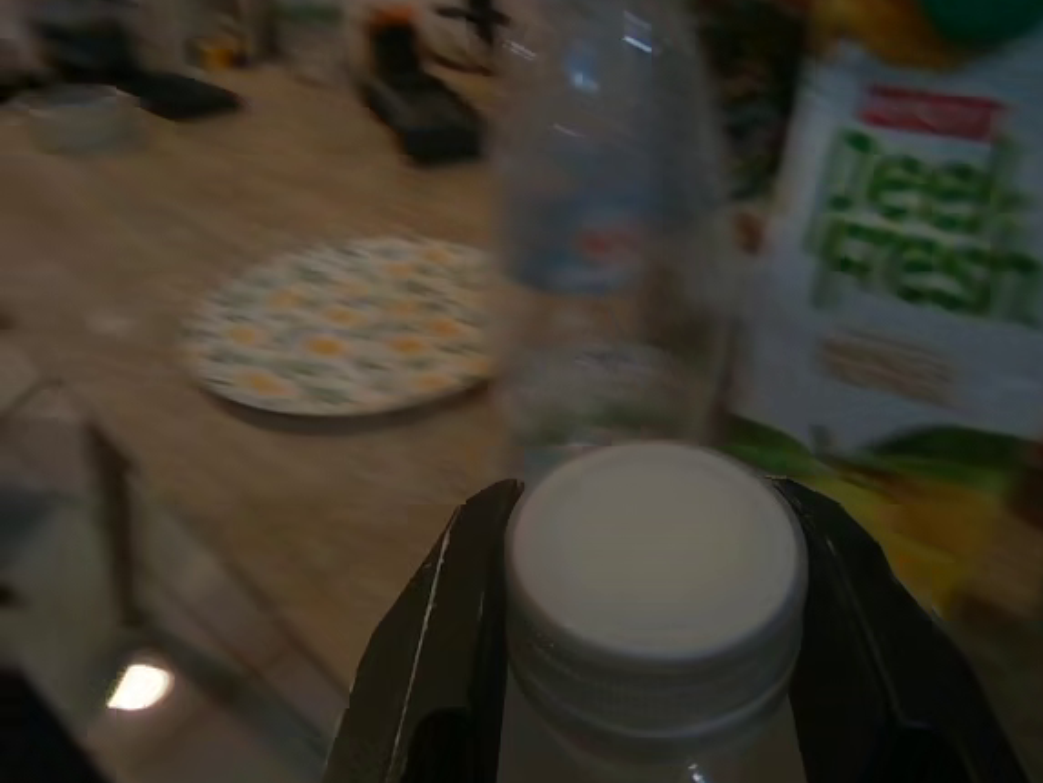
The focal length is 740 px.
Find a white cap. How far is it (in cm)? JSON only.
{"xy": [658, 559], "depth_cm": 8.0}
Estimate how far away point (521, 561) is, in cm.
7.9
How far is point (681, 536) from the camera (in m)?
0.082
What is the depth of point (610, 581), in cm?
7.7
